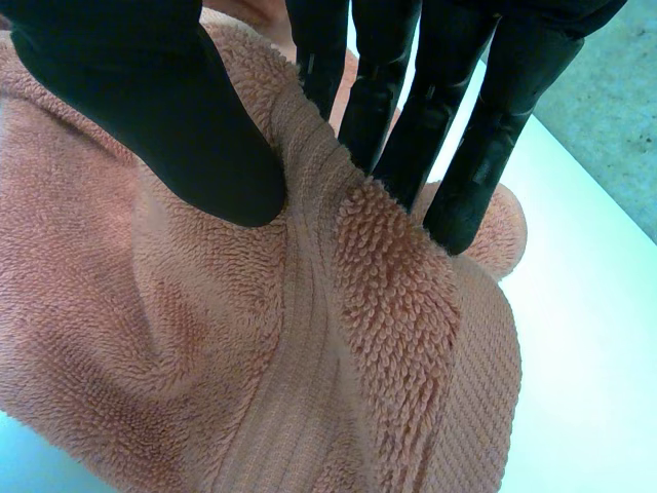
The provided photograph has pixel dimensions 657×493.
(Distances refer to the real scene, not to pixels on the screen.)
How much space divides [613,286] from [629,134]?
236 mm

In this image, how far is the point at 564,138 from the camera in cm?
60.1

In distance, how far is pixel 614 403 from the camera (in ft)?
1.207

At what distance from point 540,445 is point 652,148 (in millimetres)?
436

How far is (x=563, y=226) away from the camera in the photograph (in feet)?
1.549

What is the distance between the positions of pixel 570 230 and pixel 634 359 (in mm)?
151

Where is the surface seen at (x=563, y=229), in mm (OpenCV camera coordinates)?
(278, -16, 469)

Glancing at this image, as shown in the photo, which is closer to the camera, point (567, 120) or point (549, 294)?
point (549, 294)

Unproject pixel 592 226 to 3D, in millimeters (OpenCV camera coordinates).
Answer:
(329, -21, 493)

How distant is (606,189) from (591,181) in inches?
1.71

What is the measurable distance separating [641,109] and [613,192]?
11.3 cm

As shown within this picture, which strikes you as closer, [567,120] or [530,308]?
[530,308]

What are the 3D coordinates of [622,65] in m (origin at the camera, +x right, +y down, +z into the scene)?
(0.395, -0.236, 0.532)

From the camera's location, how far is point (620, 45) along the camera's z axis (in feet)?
1.735

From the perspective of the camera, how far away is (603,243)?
0.482 m

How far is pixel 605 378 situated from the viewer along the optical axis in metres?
0.380

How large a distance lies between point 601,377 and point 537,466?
12.2 cm

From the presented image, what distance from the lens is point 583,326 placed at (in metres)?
0.407

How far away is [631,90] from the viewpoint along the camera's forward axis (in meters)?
0.531

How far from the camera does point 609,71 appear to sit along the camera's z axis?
21.37 inches
